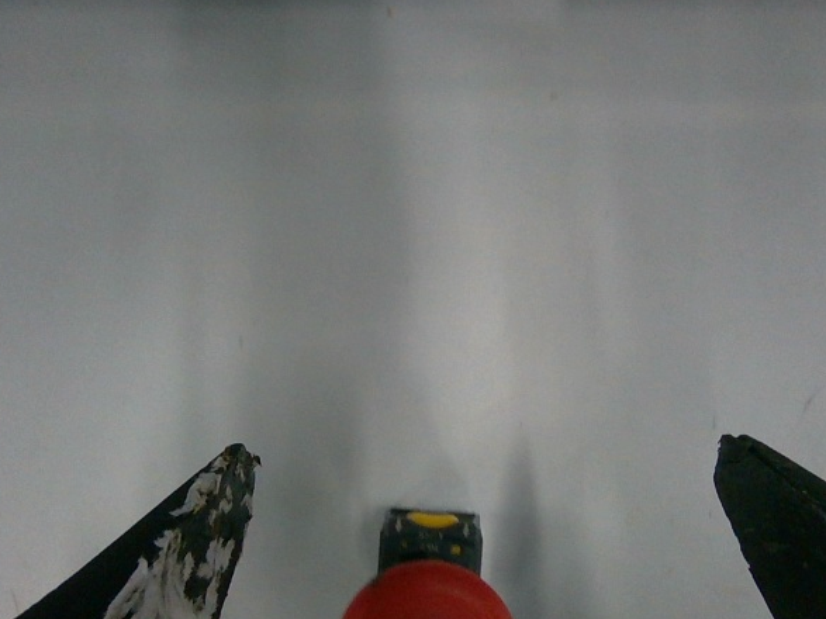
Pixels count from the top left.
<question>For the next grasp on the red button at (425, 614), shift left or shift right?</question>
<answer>Pretty sure it's left.</answer>
